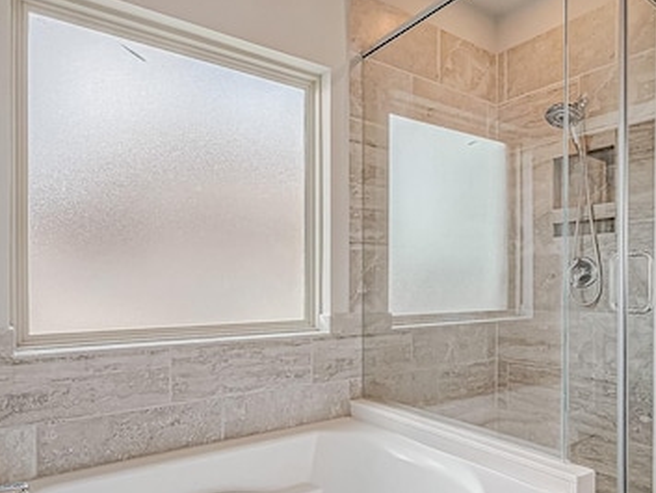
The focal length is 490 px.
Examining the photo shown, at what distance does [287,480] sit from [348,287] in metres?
0.84

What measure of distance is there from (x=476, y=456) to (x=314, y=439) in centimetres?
62

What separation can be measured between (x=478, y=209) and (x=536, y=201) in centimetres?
28

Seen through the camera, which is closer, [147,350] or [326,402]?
[147,350]

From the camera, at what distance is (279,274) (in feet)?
6.90

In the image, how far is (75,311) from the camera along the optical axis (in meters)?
1.65

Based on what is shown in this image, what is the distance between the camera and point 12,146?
154 cm

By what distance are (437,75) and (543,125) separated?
58 centimetres

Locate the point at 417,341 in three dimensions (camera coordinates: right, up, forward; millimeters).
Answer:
(419, -450, 2269)

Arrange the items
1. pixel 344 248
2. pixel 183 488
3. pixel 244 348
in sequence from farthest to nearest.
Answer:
pixel 344 248
pixel 244 348
pixel 183 488

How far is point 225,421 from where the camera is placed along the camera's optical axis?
5.89 feet

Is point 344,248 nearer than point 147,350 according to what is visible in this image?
No

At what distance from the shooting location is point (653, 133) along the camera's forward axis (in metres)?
2.05

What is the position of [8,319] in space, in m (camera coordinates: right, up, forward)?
(-0.94, -0.22, 1.46)

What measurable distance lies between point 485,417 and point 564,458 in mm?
521

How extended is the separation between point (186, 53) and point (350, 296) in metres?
1.18

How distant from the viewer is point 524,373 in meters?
2.11

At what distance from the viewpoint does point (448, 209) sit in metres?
2.42

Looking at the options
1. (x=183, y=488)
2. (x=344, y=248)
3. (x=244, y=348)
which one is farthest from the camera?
(x=344, y=248)

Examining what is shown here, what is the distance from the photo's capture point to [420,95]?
244cm

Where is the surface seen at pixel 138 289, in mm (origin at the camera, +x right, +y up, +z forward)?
(-674, -159, 1765)

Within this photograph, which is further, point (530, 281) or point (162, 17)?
point (530, 281)

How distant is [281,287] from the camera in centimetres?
210
